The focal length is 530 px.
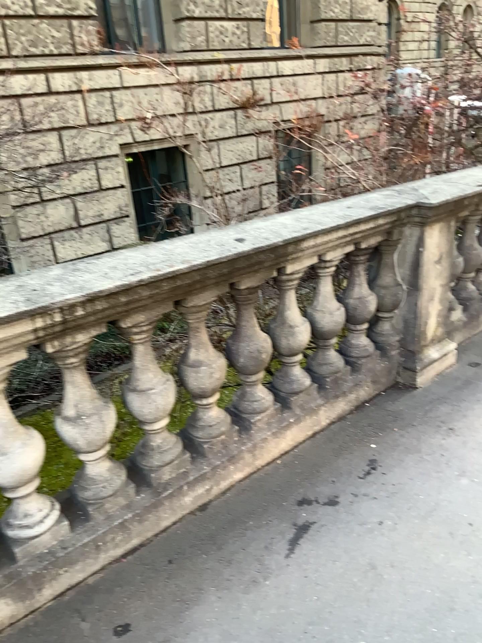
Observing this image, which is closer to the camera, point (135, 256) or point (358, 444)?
point (135, 256)

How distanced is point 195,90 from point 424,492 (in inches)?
82.4

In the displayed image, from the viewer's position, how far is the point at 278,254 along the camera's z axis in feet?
6.81

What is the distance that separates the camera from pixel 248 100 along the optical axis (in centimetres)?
239

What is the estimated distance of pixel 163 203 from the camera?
3.45 m

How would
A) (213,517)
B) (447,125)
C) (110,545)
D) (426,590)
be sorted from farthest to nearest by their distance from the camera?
1. (447,125)
2. (213,517)
3. (110,545)
4. (426,590)

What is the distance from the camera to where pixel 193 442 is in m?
2.14

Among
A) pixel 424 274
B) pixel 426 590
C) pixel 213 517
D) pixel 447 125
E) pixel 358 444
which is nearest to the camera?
pixel 426 590

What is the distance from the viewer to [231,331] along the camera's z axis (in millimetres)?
2248

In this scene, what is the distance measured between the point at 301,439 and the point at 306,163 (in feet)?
5.45

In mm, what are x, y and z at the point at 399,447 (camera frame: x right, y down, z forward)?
(744, 619, 2477)

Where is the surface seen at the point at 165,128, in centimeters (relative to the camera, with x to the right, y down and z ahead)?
(-36, -90, 257)

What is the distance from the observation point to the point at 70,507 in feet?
6.04

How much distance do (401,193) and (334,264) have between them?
0.51 m

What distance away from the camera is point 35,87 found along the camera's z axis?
2029mm

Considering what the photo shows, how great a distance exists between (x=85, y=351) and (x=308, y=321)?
47.1 inches

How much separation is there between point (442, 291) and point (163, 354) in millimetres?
1643

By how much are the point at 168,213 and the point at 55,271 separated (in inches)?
74.7

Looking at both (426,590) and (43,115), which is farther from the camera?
(43,115)

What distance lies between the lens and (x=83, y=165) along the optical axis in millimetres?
2166

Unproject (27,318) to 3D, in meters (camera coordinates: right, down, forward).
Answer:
(-0.58, 0.01, 1.45)

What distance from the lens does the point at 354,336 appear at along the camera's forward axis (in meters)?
2.81

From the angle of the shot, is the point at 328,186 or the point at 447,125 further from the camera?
the point at 447,125
